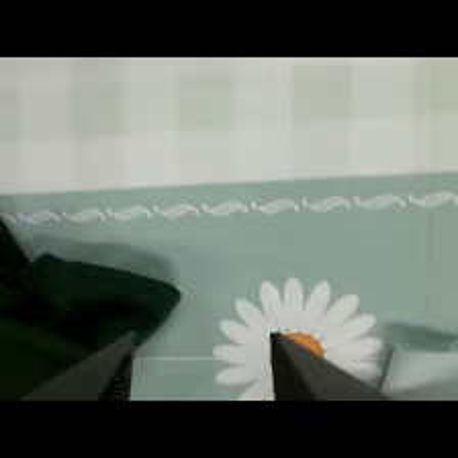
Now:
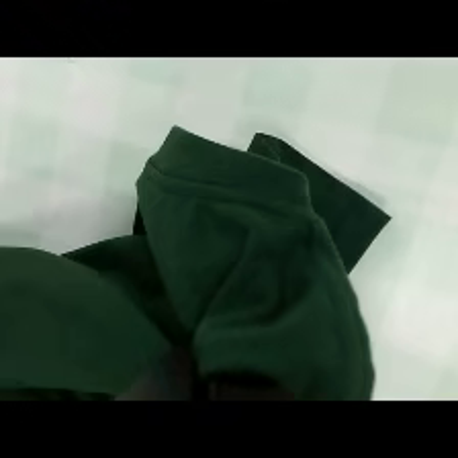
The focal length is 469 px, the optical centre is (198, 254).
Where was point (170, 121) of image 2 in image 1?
out of view
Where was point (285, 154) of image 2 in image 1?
out of view
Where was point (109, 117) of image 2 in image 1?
out of view
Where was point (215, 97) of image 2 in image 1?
out of view
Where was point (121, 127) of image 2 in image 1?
out of view
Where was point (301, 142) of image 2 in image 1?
out of view
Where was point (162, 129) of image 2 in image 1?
out of view
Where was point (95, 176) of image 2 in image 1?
out of view
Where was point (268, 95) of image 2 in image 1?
out of view
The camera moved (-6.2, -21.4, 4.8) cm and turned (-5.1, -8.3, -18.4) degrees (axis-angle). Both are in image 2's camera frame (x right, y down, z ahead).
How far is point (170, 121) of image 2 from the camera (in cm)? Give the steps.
In image 1: out of view, so can't triangulate
Depth by eye: about 30.6 cm
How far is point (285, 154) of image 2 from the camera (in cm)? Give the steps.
In image 1: out of view, so can't triangulate
Depth by eye: about 28.0 cm
